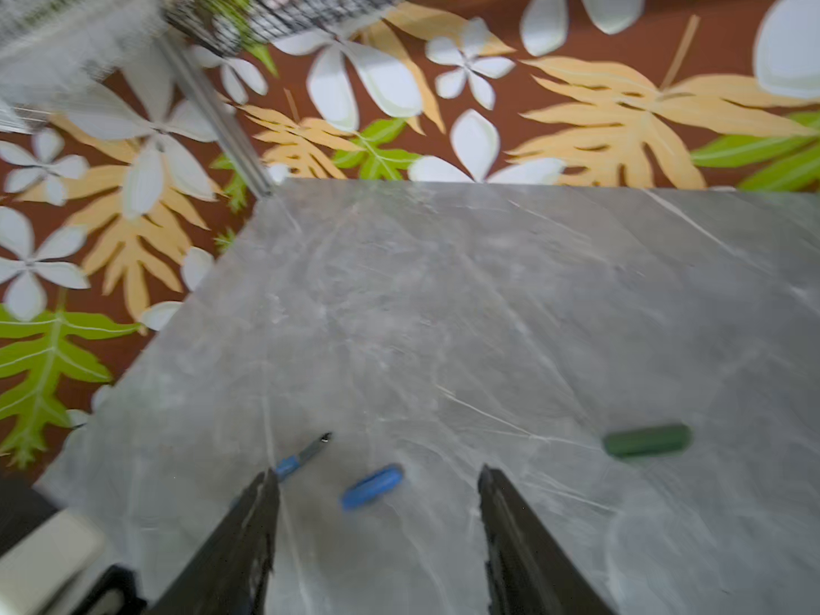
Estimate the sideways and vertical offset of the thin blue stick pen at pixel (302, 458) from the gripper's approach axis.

7.0 cm left / 24.2 cm down

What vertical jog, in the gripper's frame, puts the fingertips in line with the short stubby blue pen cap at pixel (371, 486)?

22.3 cm down

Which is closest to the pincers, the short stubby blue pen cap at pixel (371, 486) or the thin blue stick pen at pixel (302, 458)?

short stubby blue pen cap

